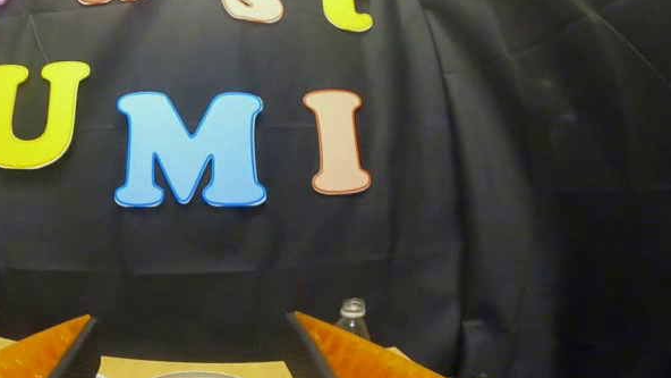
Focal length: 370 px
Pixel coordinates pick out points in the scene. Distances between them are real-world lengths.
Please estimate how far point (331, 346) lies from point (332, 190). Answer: 79.6 centimeters
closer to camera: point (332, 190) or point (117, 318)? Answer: point (117, 318)
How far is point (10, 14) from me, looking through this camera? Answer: 59.7 centimeters
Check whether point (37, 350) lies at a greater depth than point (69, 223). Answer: no
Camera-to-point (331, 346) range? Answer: 12.7 centimeters
